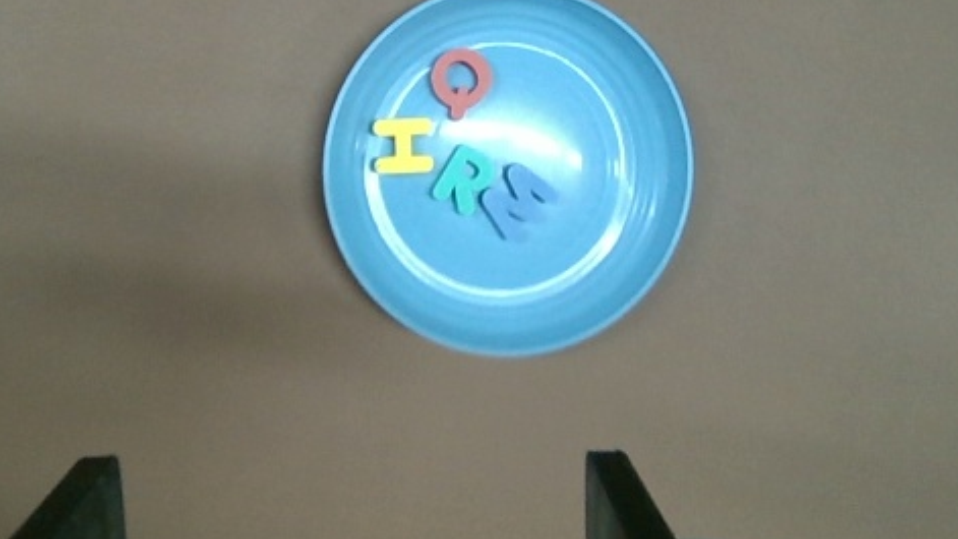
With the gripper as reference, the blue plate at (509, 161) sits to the right.
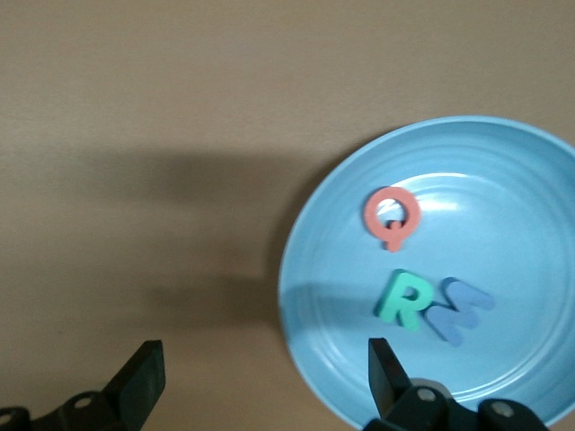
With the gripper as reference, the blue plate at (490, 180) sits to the right.
